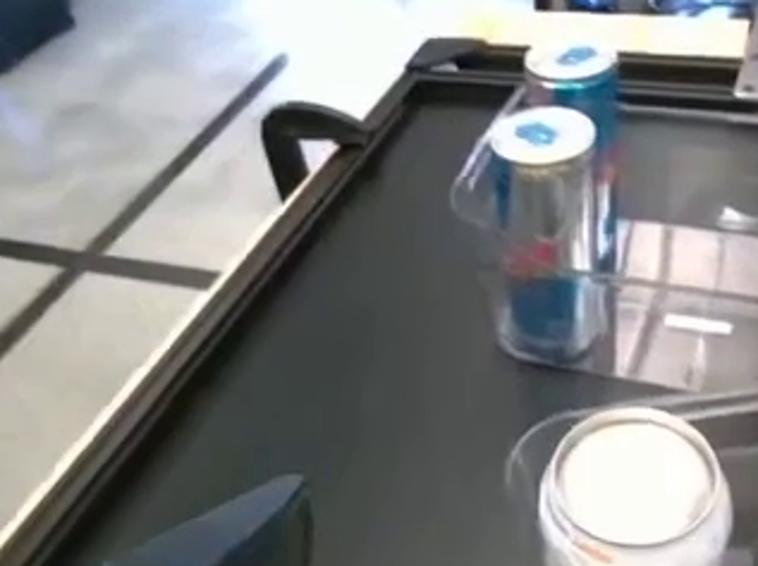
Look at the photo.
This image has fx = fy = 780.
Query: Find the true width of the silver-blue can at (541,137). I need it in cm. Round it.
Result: Around 5 centimetres across.
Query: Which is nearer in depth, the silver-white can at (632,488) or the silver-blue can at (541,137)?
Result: Looks like the silver-white can.
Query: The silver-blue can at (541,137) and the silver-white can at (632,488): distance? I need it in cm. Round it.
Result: Around 20 centimetres.
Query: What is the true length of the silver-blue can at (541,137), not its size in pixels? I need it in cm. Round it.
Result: It measures roughly 14 centimetres.
